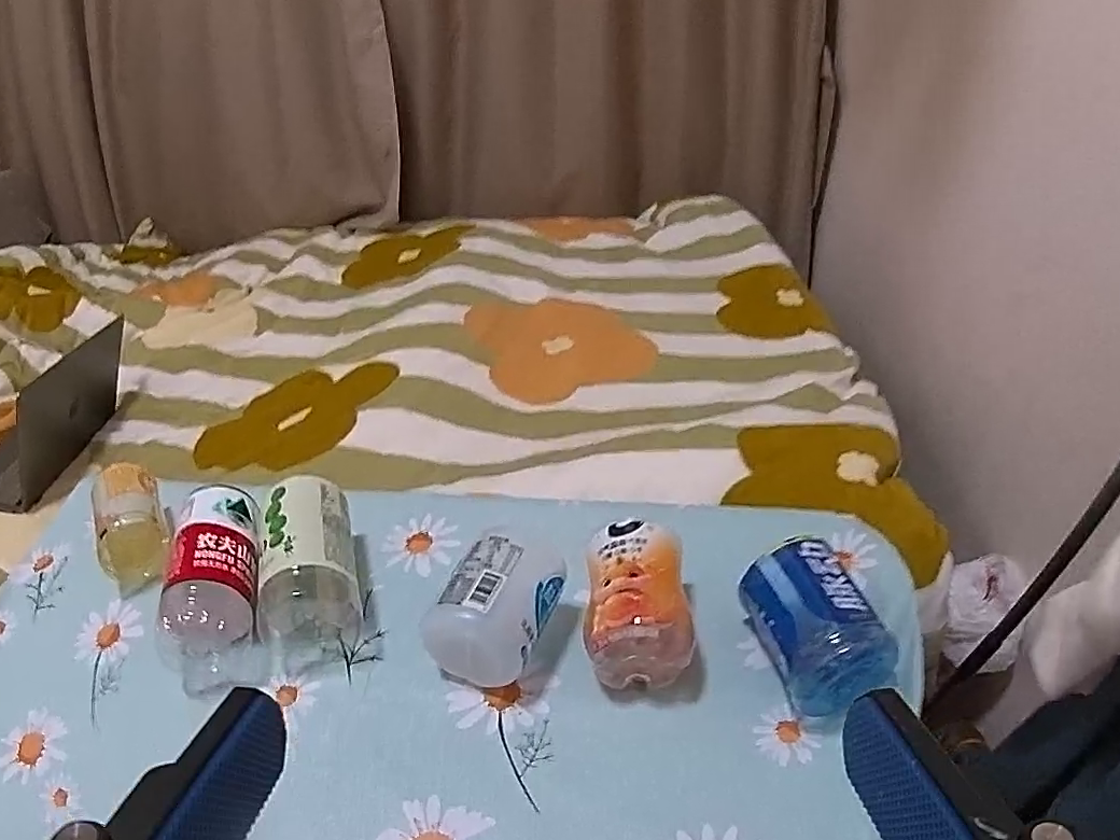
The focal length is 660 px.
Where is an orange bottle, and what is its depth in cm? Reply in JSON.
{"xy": [634, 609], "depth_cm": 33.8}
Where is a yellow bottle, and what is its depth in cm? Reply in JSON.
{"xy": [127, 528], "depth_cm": 39.7}
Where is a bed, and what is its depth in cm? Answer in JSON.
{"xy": [559, 335], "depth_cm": 100.8}
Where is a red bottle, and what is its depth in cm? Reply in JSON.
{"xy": [211, 577], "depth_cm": 35.4}
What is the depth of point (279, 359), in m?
1.02
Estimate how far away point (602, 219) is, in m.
1.52
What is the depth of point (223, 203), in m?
1.43
